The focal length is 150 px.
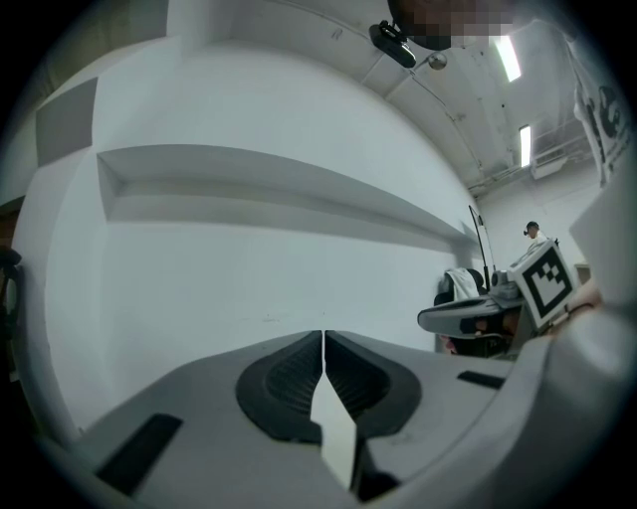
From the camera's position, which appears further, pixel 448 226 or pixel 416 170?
pixel 448 226

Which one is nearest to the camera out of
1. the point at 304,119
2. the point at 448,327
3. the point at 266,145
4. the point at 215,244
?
the point at 448,327

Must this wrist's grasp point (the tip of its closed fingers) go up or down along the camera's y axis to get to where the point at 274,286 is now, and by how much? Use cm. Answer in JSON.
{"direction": "down", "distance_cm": 4.9}

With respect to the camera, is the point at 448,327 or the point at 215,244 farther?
the point at 215,244

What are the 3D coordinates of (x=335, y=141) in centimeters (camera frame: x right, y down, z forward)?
(6.0, -42.4, 48.7)

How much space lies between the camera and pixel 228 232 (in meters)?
0.419

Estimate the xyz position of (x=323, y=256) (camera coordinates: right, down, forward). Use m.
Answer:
(0.015, 0.012, 0.550)

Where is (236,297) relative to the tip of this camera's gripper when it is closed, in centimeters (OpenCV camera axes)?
(-24.7, 7.3, 27.9)

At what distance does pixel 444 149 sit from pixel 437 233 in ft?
6.341

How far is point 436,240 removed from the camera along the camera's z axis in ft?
3.493

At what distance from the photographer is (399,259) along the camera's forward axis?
75.3 centimetres

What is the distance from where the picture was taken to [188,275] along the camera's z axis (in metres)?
0.340

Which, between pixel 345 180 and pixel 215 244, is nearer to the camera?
pixel 215 244

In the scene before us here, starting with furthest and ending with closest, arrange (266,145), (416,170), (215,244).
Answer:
(416,170) → (215,244) → (266,145)

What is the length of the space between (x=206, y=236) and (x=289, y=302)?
0.326 m

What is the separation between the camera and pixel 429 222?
2.825ft

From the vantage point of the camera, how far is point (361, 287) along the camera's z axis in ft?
1.948

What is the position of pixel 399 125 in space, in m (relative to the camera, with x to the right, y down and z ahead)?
(0.697, -1.124, 0.982)

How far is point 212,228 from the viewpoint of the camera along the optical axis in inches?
15.65

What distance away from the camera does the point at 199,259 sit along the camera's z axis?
36.3 centimetres

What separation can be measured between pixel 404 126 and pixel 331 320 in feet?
5.674

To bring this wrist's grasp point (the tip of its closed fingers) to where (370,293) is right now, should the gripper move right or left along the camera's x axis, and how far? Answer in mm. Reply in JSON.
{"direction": "right", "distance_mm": 208}

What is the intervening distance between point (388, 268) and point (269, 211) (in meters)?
0.593

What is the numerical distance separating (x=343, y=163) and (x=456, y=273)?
1051 millimetres

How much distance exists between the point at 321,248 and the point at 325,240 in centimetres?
3.8

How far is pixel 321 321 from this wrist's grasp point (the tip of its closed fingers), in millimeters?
417

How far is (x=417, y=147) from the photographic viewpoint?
1010mm
